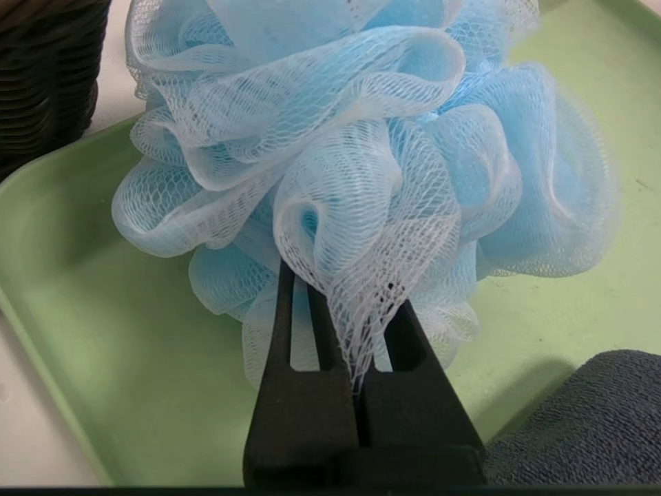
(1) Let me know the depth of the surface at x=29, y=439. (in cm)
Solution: Approximately 13.4 cm.
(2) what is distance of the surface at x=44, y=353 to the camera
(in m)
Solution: About 0.138 m.
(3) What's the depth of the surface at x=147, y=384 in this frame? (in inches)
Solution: 5.8 in, roughly.
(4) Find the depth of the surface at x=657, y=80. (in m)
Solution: It's about 0.288 m away.
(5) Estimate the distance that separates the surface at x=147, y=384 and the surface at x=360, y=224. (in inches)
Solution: Somewhere around 4.1 in.
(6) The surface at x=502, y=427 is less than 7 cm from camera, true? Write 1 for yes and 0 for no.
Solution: 0
